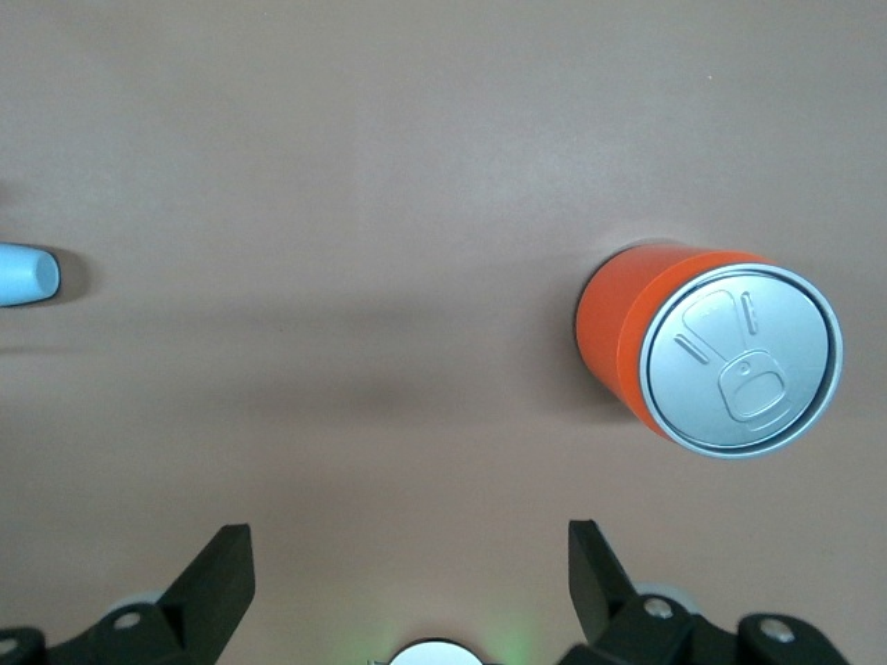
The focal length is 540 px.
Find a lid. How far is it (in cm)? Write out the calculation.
Location: (740, 352)
Endpoints: (640, 360), (840, 360)
Apparent size = 840 - 640 = 200 px
True size ~ 16.3 cm
Distance = focal length * true size / apparent size = 540 * 16.3 / 200 = 44.0 cm
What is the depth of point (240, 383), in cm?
66.5
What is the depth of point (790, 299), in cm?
42.6
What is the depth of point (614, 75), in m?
0.585
